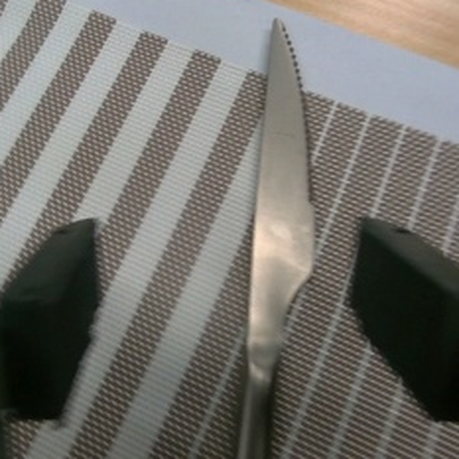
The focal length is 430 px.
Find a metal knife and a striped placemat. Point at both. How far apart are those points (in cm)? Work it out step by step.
Metal knife: pixel (284, 217), depth ≈ 14.6 cm
Striped placemat: pixel (52, 119), depth ≈ 15.9 cm
Gap in the image plane ≈ 9.1 cm
Depth gap = 15.9 - 14.6 = 1.3 cm
Straight-line distance = sqrt(gap in the image plane^2 + depth gap^2) = sqrt(9.1^2 + 1.3^2) = 9.2 cm
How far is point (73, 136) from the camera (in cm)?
15.7
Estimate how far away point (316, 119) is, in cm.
15.8
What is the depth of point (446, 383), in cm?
6.7
